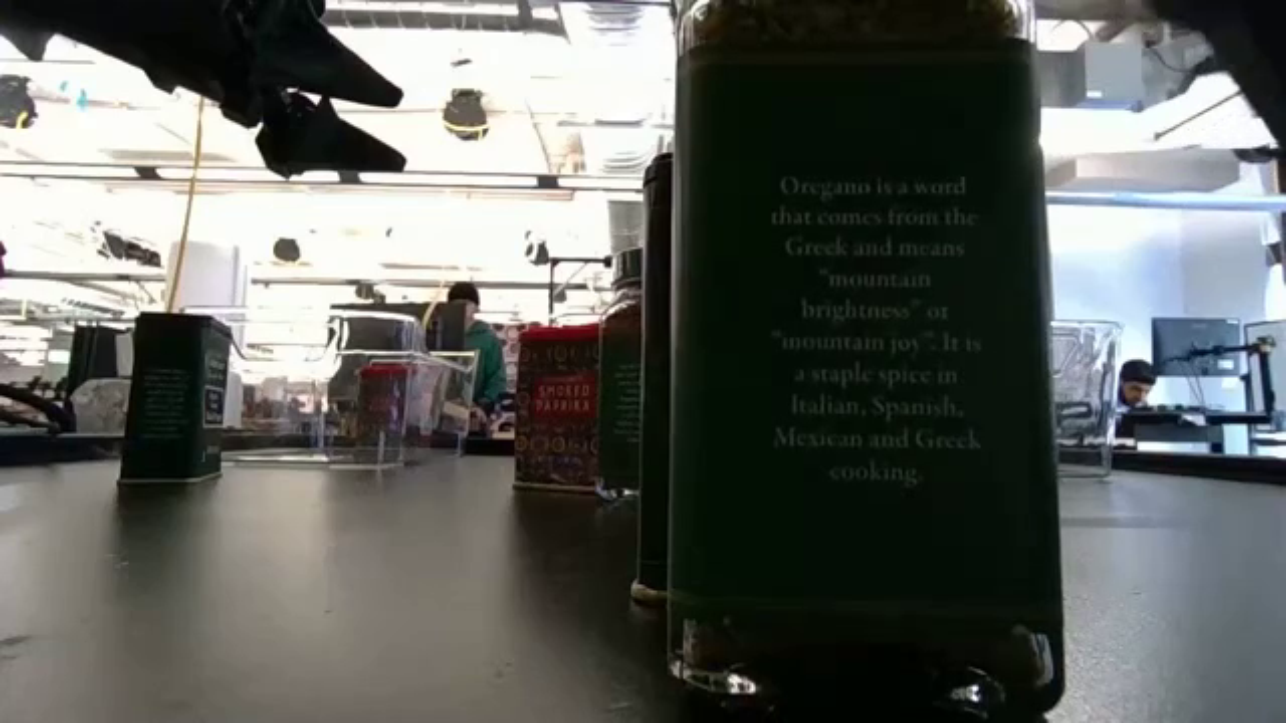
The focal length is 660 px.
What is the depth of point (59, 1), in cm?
36.3
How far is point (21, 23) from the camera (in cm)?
36.8
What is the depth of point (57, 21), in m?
0.372
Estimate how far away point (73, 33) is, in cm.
37.8
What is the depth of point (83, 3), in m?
0.364
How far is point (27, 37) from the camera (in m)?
0.375
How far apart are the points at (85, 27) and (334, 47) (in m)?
0.141
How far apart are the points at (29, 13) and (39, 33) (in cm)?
1.4
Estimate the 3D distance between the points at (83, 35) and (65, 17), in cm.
1.1
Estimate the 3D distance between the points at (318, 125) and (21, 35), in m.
0.154
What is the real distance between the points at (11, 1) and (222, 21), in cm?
15.1
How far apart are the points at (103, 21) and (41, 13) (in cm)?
3.6
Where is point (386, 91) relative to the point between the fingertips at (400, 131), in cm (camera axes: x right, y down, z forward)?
0.7, -0.9, -4.2
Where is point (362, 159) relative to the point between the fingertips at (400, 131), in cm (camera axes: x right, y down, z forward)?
-3.7, 1.0, 2.7
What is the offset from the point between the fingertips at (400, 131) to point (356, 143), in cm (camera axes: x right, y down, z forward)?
-4.2, -0.2, 2.9
